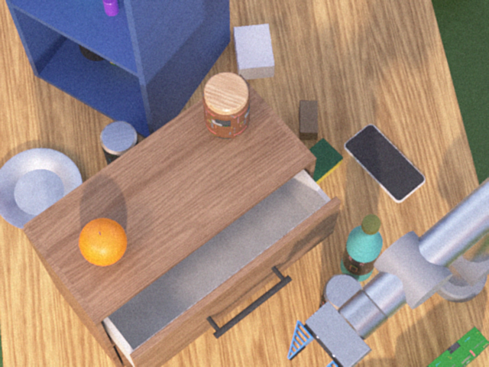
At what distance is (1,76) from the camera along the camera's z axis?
203.0 centimetres

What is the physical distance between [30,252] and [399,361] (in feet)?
2.271

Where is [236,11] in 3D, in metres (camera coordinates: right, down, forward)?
(-0.016, -0.346, 2.087)

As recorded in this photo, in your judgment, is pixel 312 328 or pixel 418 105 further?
pixel 418 105

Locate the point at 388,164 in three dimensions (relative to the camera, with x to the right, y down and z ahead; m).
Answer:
(0.272, -0.037, 1.953)

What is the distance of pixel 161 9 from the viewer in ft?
5.358

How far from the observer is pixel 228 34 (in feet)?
6.656

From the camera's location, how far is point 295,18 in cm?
208.1

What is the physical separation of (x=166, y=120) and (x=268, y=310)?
1.330 feet

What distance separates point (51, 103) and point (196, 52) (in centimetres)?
31.7

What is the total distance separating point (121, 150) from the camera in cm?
183.7

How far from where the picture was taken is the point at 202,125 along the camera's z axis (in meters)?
1.634

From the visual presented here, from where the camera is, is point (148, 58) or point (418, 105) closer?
point (148, 58)

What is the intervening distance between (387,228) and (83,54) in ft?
2.222

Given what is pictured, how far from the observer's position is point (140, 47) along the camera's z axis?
1.634 metres

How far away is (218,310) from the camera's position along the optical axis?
161.1 centimetres

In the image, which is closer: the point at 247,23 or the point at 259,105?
the point at 259,105
